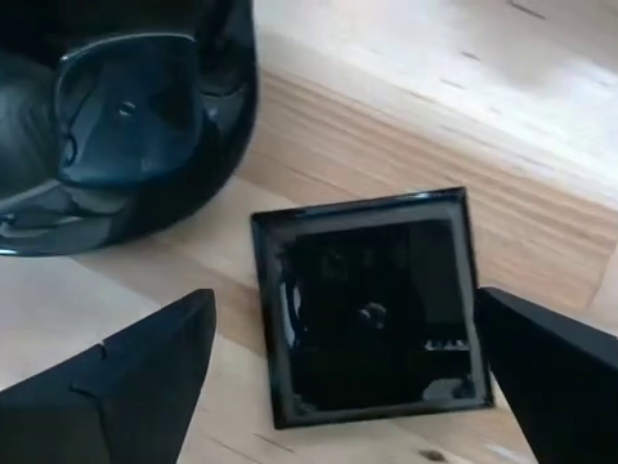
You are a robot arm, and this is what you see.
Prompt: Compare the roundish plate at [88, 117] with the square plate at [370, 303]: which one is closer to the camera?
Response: Looks like the roundish plate.

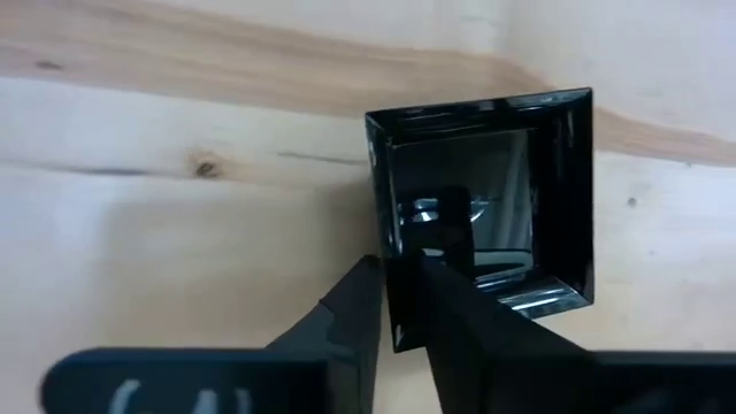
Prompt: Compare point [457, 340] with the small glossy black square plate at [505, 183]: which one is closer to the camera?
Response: Looks like point [457, 340].

